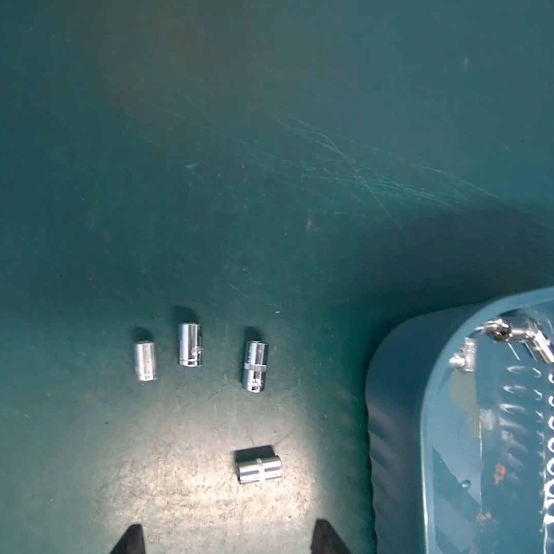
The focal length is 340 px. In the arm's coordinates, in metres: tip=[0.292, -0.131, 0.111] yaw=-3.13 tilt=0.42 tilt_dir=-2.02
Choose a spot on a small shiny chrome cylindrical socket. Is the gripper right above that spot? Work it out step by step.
Small shiny chrome cylindrical socket: pixel (256, 352)
Going straight down, the gripper lands at: (196, 398)
Gap right in the image ≈ 0.031 m
Gap up in the image ≈ 0.025 m
Image right, in the arm's axes = (cos(yaw), sin(yaw)) = (cos(-3.13), sin(-3.13)) = (-1.000, -0.012)
Image up, in the arm's axes = (-sin(yaw), cos(yaw)) = (0.012, -1.000)
Move = gap right × image right + gap up × image up = 0.031 × (-1.000, -0.012) + 0.025 × (0.012, -1.000) = (-0.031, -0.025) m
Goal = tip + move = (0.292, -0.131) + (-0.031, -0.025) = (0.261, -0.156) m
Length of the move = √((-0.031)² + (-0.025)²) = 0.040 m
Lined up (within 0.02 m)? 0.040 ≥ 0.02, so no
